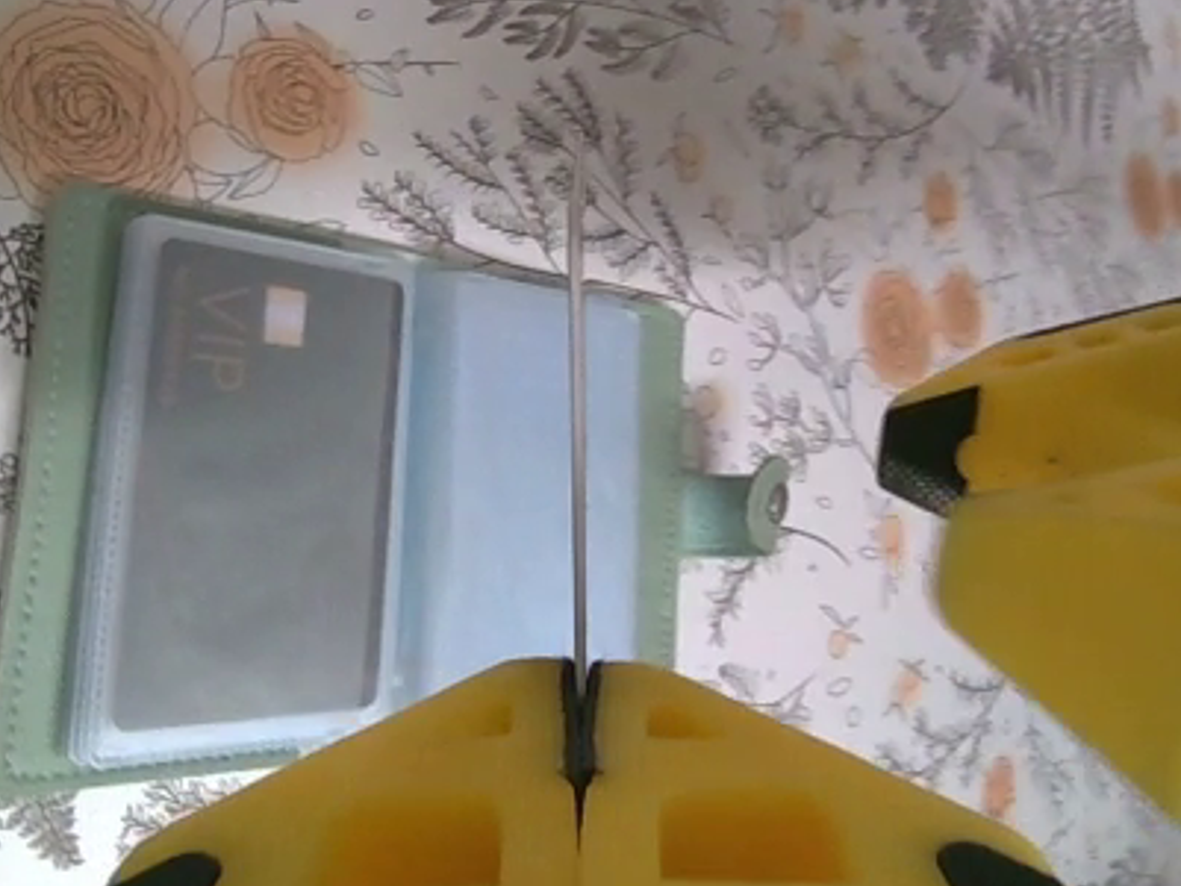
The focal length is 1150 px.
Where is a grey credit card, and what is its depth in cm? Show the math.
Pixel: (254, 484)
Opposite edges: (251, 716), (261, 251)
Span in the image = √((261 − 251)² + (716 − 251)²) = 465 px
True span ≈ 8.6 cm
Distance from the camera = focal length × true span ÷ span in the image = 1150 × 8.6 ÷ 465 = 21.3 cm
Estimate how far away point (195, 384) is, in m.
0.208
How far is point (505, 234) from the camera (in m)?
0.272
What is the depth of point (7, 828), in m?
0.189
